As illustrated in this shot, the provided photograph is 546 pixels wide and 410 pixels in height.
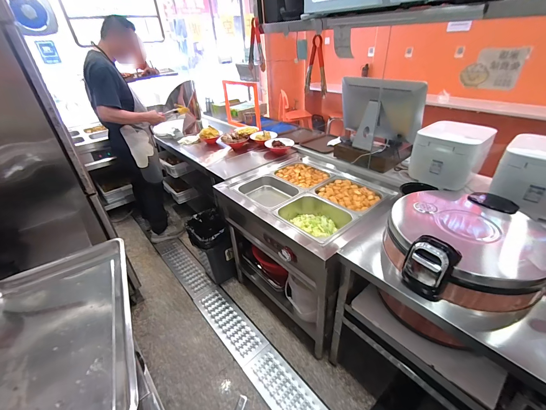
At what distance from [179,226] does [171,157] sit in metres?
0.65

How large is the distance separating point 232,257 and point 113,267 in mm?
984

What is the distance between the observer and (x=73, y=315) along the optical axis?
2.352ft

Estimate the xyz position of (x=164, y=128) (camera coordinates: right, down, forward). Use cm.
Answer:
(-101.7, -72.0, 243.2)

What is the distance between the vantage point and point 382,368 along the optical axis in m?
1.35

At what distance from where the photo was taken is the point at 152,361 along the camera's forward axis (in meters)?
1.45

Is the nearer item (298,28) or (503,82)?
(503,82)

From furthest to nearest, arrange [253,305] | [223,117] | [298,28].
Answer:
[223,117]
[253,305]
[298,28]

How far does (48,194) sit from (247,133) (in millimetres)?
1234

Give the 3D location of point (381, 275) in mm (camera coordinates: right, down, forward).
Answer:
(369, 241, 885)

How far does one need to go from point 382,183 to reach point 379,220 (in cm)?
41.9

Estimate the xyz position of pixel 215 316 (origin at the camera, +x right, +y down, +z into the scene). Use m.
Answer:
(-0.370, 0.712, 1.667)

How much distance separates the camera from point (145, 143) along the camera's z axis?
1.93 meters

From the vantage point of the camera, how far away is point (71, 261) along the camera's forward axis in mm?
930

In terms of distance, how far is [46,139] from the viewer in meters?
1.16

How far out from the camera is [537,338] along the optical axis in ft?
2.21

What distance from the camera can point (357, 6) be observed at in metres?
0.89

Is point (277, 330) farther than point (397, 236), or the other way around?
point (277, 330)

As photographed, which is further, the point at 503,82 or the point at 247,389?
the point at 247,389

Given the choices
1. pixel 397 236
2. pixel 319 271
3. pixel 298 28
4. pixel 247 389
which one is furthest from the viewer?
pixel 247 389

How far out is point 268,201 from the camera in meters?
1.60

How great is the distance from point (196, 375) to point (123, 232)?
159.4cm

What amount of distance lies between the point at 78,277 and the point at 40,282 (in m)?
0.16
